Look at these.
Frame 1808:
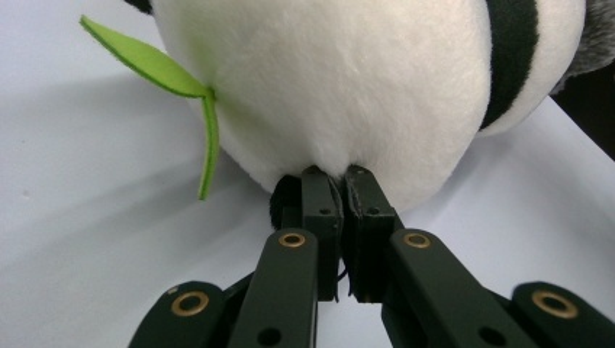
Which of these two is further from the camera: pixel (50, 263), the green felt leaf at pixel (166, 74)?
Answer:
pixel (50, 263)
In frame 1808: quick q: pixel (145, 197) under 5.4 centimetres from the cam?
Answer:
no
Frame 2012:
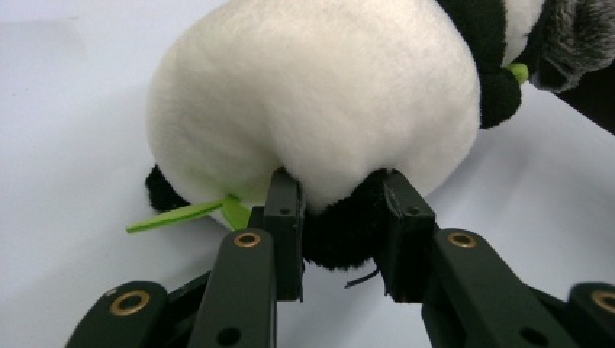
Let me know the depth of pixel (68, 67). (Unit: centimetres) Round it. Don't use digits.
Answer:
nineteen centimetres
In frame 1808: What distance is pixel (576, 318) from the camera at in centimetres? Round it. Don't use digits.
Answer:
five centimetres
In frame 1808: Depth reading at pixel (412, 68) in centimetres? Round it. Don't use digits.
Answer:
eleven centimetres
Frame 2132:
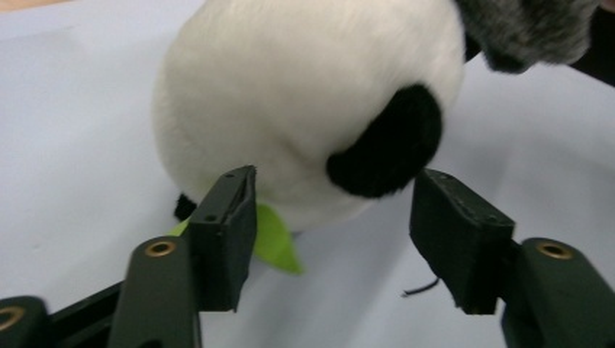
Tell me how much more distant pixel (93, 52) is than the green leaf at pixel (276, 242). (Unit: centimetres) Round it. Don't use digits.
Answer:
nine centimetres
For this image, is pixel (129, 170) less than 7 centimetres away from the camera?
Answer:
no
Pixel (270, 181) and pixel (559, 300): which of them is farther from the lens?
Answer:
pixel (270, 181)
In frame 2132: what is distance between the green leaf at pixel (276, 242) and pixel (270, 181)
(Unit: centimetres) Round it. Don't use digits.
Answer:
three centimetres
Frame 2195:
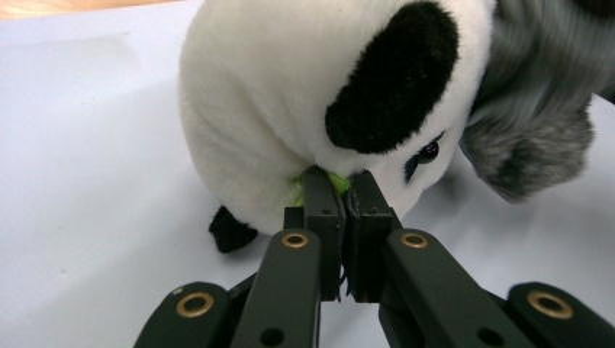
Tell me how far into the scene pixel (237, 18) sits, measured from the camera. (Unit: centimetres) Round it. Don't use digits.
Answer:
ten centimetres
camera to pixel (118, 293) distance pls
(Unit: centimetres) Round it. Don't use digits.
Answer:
thirteen centimetres
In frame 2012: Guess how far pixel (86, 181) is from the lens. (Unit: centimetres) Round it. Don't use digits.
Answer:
fifteen centimetres
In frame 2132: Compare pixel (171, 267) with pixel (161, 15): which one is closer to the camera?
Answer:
pixel (171, 267)
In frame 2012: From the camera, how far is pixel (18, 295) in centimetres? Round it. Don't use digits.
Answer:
twelve centimetres
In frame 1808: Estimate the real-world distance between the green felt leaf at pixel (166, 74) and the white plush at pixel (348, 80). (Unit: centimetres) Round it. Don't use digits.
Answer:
six centimetres
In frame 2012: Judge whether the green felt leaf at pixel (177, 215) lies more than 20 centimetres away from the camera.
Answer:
no
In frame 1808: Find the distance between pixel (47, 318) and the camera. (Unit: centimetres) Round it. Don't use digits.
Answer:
ten centimetres
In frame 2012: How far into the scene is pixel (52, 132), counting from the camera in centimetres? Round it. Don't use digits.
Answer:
sixteen centimetres
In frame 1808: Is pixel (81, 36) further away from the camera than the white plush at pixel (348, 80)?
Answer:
yes
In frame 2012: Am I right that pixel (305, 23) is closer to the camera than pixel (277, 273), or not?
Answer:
no
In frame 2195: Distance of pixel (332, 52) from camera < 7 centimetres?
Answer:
no
